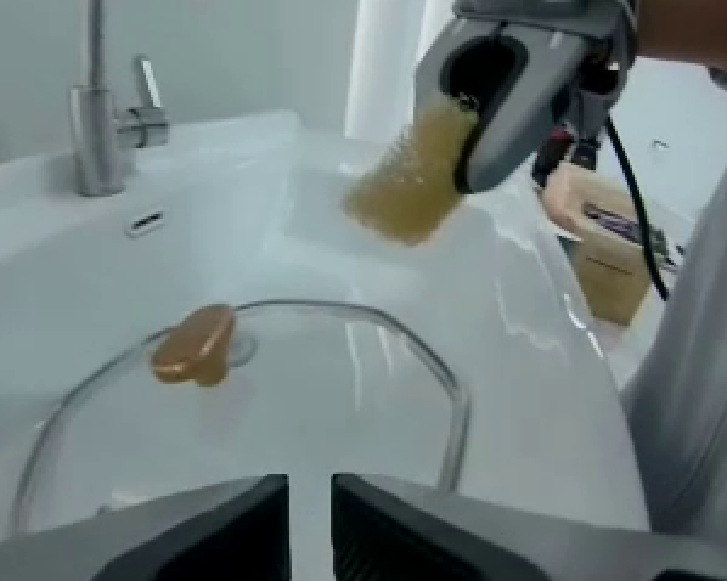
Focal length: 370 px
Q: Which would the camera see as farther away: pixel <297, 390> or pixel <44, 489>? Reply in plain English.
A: Pixel <297, 390> sits farther back.
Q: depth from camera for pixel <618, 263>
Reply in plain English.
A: Approximately 1822 millimetres.
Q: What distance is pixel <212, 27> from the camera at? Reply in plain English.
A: About 578 millimetres.
